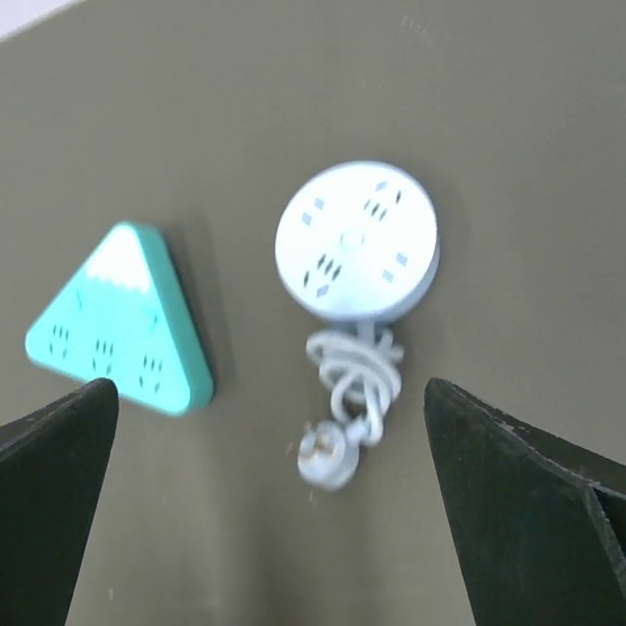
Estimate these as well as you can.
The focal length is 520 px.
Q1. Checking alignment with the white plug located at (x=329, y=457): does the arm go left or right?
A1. right

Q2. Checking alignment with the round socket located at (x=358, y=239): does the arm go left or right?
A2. right

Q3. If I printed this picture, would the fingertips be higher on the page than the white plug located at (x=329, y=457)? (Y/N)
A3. Y

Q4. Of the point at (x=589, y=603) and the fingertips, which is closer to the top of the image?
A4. the fingertips

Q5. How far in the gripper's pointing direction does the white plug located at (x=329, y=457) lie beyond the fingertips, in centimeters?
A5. 5.3 centimeters

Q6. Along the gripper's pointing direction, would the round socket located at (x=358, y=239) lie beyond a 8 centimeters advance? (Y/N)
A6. Y

